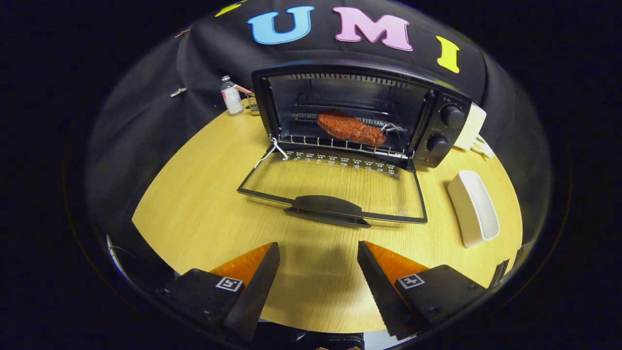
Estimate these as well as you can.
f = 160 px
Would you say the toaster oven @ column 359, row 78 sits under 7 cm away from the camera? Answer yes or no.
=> No
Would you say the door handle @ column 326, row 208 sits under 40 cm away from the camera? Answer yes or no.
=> Yes
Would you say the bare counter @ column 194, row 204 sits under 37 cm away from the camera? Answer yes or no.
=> Yes
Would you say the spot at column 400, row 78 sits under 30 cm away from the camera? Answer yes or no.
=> Yes
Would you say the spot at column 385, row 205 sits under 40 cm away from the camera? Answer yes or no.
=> Yes
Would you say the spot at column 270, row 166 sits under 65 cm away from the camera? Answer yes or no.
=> Yes
